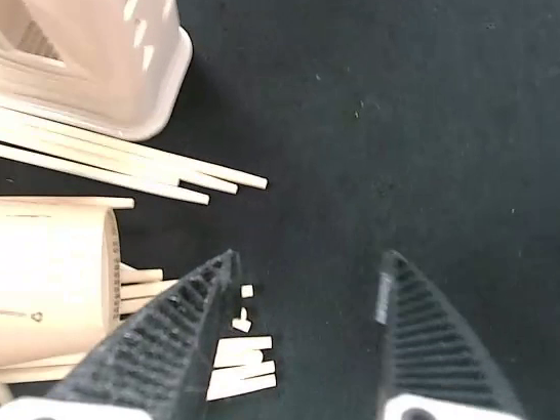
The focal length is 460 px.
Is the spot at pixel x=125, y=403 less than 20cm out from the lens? Yes.
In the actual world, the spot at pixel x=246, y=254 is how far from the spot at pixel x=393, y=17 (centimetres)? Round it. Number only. 15
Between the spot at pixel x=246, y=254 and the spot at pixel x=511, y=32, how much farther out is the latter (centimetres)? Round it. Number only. 4
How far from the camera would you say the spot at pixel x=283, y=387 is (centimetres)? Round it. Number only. 21
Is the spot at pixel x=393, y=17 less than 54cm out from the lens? Yes.
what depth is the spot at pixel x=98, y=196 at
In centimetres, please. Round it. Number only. 22
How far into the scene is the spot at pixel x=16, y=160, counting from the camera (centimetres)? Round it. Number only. 22
